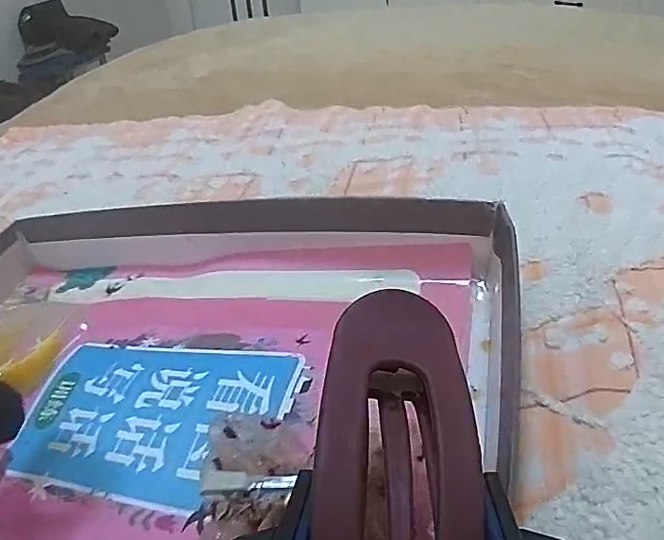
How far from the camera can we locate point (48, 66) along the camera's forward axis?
78.90 inches

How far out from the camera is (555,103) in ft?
1.765

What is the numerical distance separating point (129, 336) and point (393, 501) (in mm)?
204

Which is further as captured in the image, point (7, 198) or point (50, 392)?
point (7, 198)

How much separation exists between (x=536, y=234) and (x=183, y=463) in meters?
0.210

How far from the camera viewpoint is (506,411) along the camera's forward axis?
16.2cm

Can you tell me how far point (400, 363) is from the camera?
0.124 metres

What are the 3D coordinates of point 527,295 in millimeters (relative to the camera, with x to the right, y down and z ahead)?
(88, 10, 253)

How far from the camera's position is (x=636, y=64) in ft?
2.324

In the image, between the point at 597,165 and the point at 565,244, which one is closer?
the point at 565,244

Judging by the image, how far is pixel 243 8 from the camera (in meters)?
3.031

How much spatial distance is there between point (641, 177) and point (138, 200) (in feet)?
1.183

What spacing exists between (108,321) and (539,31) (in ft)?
3.161

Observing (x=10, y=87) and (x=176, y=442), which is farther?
(x=10, y=87)

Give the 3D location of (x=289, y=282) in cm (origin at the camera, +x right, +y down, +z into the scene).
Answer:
(-2.1, 0.6, 29.0)

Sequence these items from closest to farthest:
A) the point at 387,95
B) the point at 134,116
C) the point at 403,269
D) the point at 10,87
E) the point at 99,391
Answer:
the point at 99,391, the point at 403,269, the point at 387,95, the point at 134,116, the point at 10,87

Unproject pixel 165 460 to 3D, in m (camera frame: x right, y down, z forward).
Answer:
(-0.063, 0.068, 0.200)

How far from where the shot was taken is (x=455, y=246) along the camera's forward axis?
0.274 metres

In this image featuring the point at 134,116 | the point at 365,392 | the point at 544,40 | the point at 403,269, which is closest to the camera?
the point at 365,392

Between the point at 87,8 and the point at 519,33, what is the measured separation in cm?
231.3

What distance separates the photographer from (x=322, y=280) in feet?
0.942

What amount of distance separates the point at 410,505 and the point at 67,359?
217mm

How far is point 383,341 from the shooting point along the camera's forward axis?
5.08 inches
